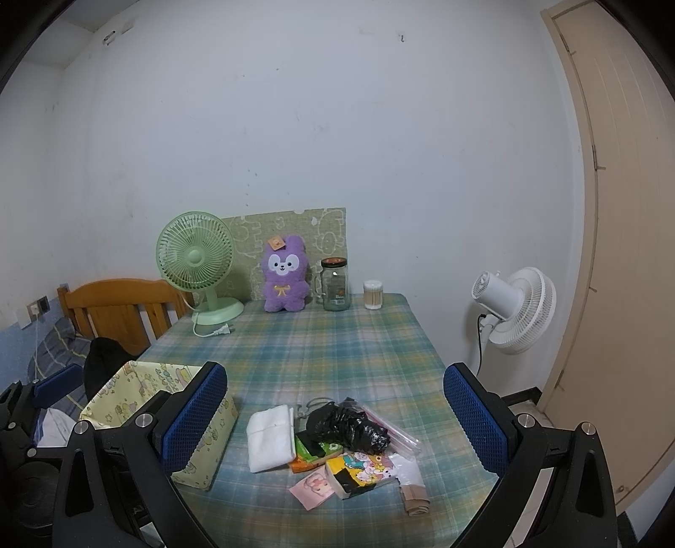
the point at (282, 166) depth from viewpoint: 71.0 centimeters
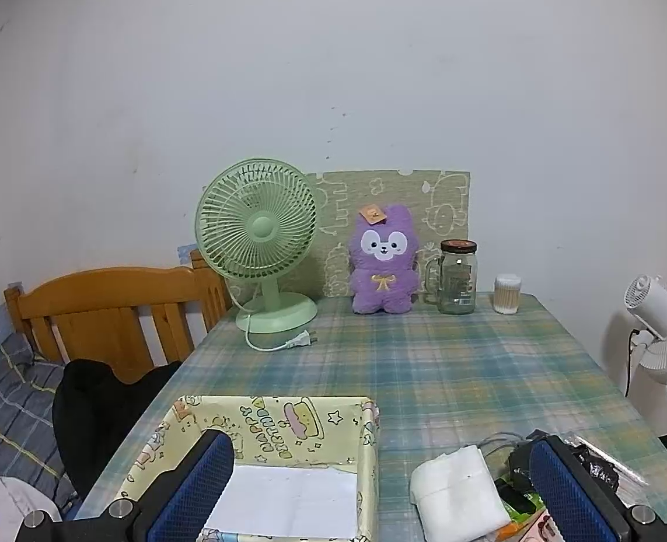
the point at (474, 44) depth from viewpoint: 63.1 centimeters
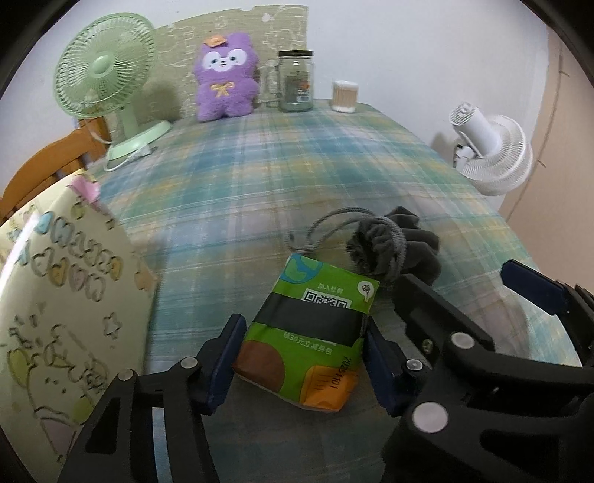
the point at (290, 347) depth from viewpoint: 9.6 centimeters
